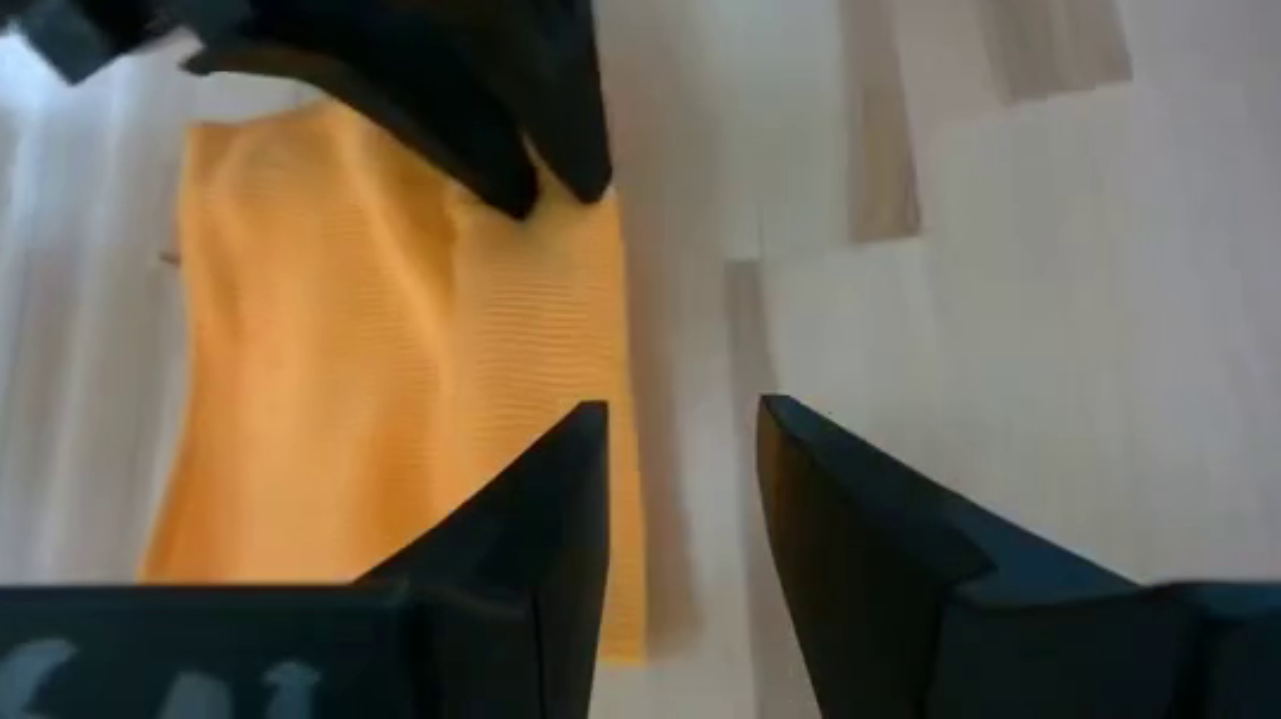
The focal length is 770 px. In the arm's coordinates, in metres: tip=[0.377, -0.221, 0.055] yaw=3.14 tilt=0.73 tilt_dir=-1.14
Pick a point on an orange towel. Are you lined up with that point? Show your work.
Orange towel: at (405, 315)
Where the gripper would land, going straight down: (773, 475)
Gap right in the image ≈ -0.093 m
Gap up in the image ≈ 0.044 m
Image right, in the arm's axes = (cos(yaw), sin(yaw)) = (cos(3.14), sin(3.14)) = (-1.000, 0.002)
Image up, in the arm's axes = (-sin(yaw), cos(yaw)) = (-0.002, -1.000)
Move = gap right × image right + gap up × image up = -0.093 × (-1.000, 0.002) + 0.044 × (-0.002, -1.000) = (0.093, -0.044) m
Goal = tip + move = (0.377, -0.221) + (0.093, -0.044) = (0.470, -0.265) m
Length of the move = √(0.093² + (-0.044)²) = 0.103 m
Lined up (within 0.02 m)? 0.103 ≥ 0.02, so no
